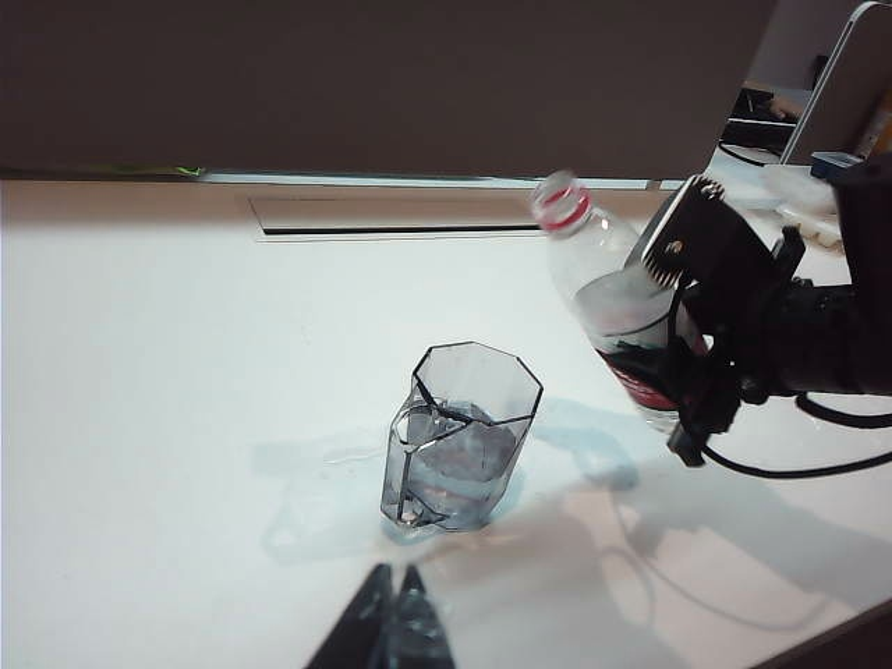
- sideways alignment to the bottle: 8.7 cm to the right
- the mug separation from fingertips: 26.0 cm
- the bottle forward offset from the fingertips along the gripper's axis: 26.9 cm
